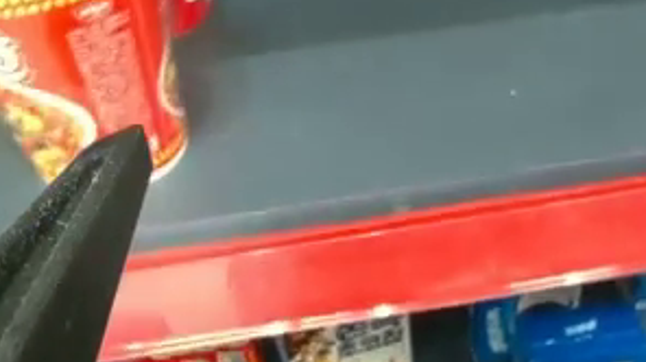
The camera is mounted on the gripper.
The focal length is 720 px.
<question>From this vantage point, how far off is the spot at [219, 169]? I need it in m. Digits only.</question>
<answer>0.314</answer>
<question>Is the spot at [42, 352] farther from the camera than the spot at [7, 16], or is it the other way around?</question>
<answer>spot at [7, 16]</answer>
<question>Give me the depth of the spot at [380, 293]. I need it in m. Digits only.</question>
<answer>0.292</answer>
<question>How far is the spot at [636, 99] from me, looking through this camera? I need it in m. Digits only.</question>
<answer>0.308</answer>
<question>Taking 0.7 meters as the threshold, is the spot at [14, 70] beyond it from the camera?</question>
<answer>no</answer>
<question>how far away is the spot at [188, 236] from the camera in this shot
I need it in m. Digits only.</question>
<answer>0.291</answer>
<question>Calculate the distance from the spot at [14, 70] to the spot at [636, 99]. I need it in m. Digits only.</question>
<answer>0.253</answer>
